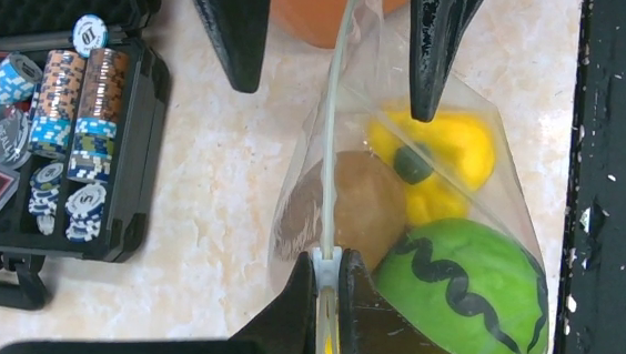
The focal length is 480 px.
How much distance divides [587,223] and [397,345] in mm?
316

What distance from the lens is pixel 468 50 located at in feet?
1.305

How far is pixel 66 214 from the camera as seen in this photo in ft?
1.442

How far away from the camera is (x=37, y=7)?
1.664 ft

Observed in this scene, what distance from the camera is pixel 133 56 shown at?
0.456 metres

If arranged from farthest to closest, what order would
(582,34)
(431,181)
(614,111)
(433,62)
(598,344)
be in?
(582,34) > (614,111) > (598,344) > (431,181) > (433,62)

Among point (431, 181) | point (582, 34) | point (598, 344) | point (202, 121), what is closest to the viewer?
point (431, 181)

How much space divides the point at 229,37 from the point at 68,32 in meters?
0.407

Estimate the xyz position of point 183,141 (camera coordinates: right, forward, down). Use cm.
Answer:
(-12.6, 47.7, -3.4)

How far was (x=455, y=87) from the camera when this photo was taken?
0.391m

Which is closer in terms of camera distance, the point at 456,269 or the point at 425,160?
the point at 456,269

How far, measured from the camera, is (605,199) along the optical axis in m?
0.334

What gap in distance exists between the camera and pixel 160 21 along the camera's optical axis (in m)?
0.523

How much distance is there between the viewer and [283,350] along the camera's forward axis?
75 mm

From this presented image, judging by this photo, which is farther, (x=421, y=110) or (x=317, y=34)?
(x=317, y=34)

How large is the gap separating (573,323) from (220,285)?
28.5cm

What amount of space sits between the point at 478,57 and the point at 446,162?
195mm

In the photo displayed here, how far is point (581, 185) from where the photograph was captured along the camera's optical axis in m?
0.343

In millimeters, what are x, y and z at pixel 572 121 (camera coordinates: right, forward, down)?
(197, 357, -42)

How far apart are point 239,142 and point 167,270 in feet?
0.450

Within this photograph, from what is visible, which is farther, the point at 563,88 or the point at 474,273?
the point at 563,88

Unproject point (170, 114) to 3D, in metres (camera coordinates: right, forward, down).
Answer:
(-0.143, 0.491, -0.062)

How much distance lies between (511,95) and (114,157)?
34.2 centimetres
